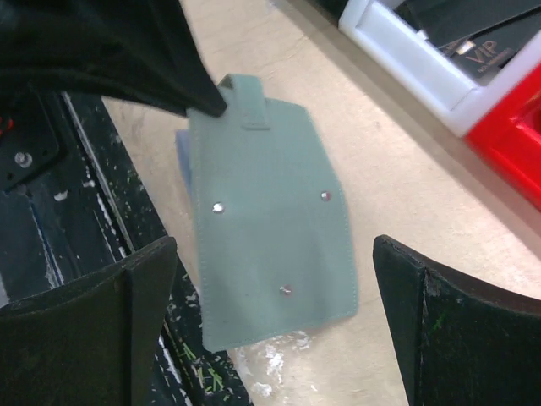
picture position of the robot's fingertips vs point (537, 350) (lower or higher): higher
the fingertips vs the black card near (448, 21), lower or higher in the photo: lower
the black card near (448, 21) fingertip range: 0.212 metres
